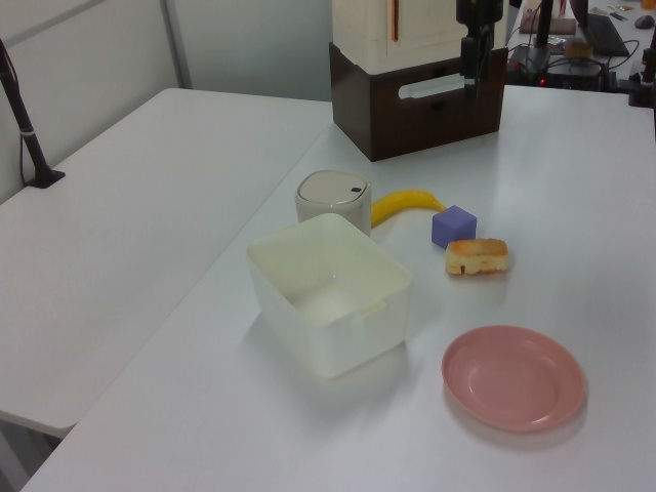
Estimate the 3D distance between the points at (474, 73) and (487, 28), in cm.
9.9
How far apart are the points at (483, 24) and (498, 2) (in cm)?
3.9
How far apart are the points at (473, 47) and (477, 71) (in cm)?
4.7
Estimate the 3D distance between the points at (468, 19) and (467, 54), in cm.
5.6
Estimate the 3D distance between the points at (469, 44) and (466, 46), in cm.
0.6
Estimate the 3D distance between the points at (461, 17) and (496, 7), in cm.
5.6
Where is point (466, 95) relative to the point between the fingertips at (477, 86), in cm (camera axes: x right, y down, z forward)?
-2.6, 2.4, -3.4
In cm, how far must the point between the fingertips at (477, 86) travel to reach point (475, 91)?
5.1
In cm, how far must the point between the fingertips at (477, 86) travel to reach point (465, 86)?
5.3
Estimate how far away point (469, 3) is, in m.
0.989
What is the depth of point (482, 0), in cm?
97.9
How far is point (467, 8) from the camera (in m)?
0.995
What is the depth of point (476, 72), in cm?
101.4
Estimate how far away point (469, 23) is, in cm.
100.5
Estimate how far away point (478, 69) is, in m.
1.027
